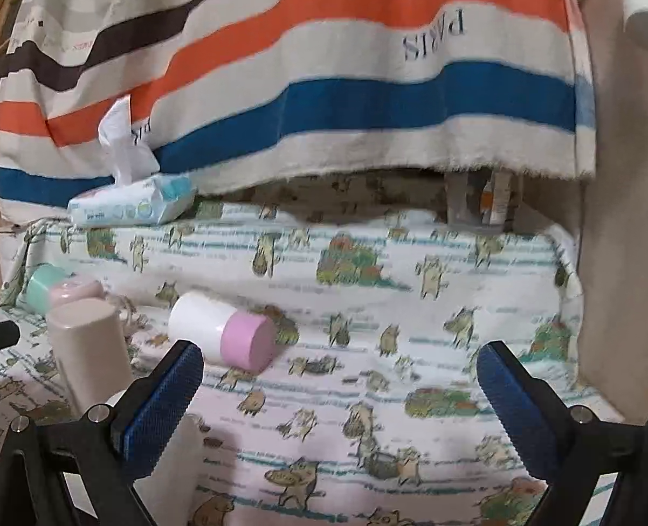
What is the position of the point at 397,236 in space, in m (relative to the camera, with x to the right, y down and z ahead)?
(0.084, -0.030, 0.377)

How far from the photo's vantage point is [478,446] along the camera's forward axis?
0.224 m

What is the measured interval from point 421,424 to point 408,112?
0.348 meters

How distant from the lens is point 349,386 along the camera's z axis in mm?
325

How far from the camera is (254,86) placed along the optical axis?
39.3 cm

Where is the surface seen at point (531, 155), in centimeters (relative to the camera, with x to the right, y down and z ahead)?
(21.5, -11.0, 28.2)

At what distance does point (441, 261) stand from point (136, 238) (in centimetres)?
41.1

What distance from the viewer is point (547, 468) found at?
0.181 ft

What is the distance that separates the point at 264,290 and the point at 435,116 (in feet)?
0.966

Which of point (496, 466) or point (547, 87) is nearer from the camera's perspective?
point (496, 466)

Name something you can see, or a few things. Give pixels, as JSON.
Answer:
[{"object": "panel", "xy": [643, 234]}]

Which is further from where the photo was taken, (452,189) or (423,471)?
(452,189)

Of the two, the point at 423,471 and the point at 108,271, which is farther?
the point at 108,271

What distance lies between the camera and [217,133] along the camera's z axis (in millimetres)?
437

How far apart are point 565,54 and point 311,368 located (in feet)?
1.576

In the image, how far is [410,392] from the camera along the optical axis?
1.035 feet

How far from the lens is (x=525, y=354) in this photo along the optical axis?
0.372 metres

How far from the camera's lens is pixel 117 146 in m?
0.407
